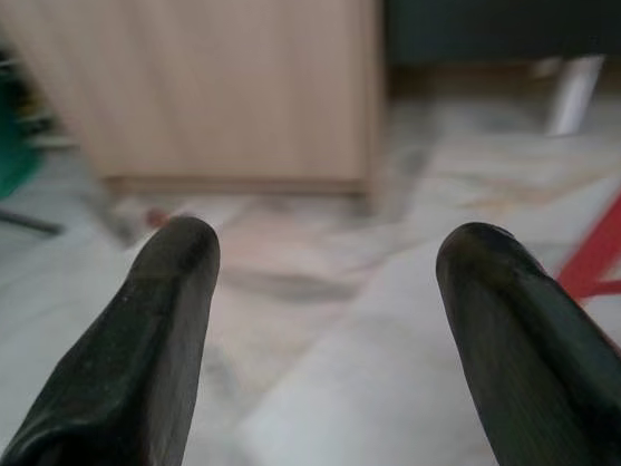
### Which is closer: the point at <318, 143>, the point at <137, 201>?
point at <318, 143>

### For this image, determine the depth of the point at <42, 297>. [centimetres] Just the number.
80.6

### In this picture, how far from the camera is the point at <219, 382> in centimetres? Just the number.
66.5

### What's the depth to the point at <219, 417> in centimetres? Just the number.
63.0

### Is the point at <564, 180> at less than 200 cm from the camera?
yes

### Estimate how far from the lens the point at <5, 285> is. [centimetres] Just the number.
83.3

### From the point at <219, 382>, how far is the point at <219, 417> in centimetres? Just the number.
5.2

